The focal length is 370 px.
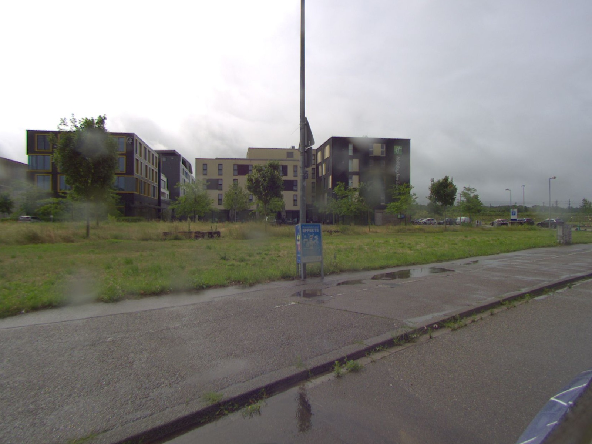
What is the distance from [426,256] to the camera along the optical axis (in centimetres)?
1274

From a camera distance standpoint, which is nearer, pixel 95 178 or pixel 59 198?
pixel 95 178

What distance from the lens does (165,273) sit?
26.9ft

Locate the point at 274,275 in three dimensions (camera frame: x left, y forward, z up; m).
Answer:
(0.50, 8.38, -1.17)

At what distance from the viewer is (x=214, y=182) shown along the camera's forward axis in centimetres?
7528

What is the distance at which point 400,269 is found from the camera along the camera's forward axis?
35.6 ft

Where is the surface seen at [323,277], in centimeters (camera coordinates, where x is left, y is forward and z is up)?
(-64, 872, -126)

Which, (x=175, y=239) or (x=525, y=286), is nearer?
(x=525, y=286)

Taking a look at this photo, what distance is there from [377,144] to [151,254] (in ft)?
211

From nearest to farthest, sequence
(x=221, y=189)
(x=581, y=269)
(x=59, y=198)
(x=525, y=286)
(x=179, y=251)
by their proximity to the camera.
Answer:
(x=525, y=286) → (x=581, y=269) → (x=179, y=251) → (x=59, y=198) → (x=221, y=189)

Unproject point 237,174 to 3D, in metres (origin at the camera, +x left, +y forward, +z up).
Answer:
(12.38, 76.32, 9.72)

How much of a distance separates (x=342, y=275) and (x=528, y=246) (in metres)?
13.6

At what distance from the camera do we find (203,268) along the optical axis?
9.53 m

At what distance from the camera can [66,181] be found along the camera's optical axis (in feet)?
61.4

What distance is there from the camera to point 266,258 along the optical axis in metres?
12.0

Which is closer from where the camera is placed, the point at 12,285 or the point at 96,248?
the point at 12,285

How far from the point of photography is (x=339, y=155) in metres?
69.9

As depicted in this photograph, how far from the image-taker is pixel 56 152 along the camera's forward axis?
17532 mm

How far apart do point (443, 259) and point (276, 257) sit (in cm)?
578

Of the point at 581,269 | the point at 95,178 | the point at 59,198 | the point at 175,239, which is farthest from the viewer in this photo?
the point at 59,198

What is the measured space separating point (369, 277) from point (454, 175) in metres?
36.4

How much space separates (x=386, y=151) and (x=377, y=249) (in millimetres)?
59118

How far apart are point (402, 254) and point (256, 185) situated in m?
14.5
